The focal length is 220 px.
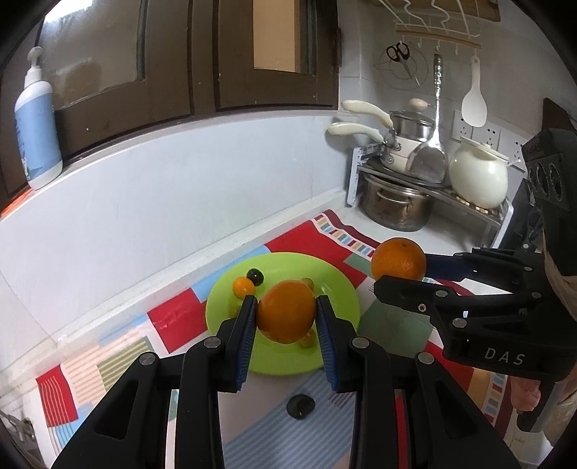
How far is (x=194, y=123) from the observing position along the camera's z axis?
10.60 inches

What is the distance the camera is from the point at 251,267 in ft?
1.211

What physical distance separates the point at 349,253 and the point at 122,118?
46.0 centimetres

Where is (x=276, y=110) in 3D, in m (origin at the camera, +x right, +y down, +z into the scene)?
(-0.019, -0.272, 0.390)

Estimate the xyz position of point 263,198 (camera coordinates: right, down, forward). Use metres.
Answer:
(-0.040, -0.084, 0.393)

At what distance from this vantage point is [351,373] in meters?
0.068

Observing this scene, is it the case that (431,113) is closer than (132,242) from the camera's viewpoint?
No

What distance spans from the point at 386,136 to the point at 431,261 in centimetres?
44.1

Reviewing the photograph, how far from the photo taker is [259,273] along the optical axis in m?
0.343

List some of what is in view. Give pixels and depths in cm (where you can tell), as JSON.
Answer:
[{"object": "small orange fruit", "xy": [243, 286], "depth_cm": 31.8}, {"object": "white jar", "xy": [478, 177]}, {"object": "green plate", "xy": [335, 289], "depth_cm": 33.2}]

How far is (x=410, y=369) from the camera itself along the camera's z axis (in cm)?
6.2

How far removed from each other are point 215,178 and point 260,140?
0.098m

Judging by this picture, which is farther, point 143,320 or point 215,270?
point 215,270

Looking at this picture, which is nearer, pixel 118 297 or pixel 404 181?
pixel 118 297

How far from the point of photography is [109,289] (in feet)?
0.794

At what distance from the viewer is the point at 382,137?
41.8 centimetres

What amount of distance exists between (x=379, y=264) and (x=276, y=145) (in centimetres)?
29.7

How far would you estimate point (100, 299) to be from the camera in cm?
23.4
